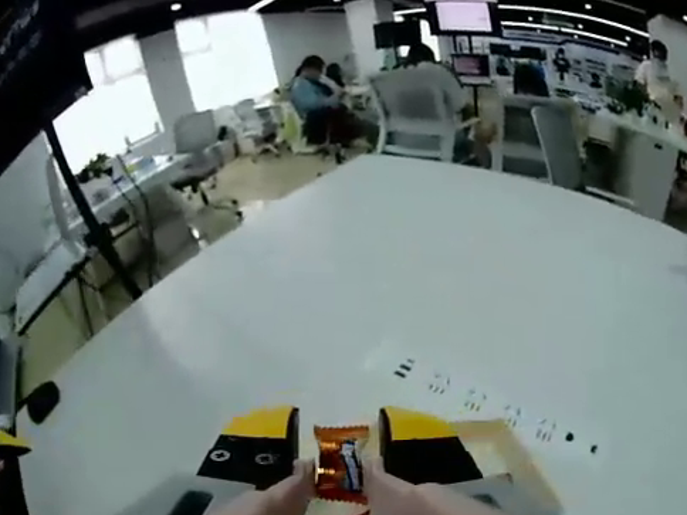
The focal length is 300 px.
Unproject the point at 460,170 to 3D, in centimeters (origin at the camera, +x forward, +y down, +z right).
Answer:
(70.1, -22.2, 29.6)

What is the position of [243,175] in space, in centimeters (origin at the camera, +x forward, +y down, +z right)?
(352.2, -103.8, -124.6)

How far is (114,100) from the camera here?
2886mm

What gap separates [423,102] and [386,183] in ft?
3.27

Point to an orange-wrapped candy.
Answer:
[339, 461]

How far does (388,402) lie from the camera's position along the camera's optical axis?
0.27m

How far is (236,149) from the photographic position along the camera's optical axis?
13.767 feet

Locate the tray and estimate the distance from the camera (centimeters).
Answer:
(511, 446), 18.6 centimeters

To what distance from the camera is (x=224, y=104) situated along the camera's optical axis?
415.6 centimetres

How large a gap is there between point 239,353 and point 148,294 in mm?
299

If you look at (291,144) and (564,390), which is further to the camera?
(291,144)

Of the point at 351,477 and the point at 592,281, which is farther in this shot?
the point at 592,281

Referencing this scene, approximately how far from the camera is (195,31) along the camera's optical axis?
10.950 ft

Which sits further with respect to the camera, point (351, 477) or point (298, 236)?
point (298, 236)

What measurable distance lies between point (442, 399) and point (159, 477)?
321 mm

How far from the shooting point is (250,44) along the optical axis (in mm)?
4052

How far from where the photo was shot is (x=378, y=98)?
1.54 meters

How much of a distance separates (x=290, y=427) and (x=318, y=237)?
0.47 metres

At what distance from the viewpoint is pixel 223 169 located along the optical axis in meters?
3.96
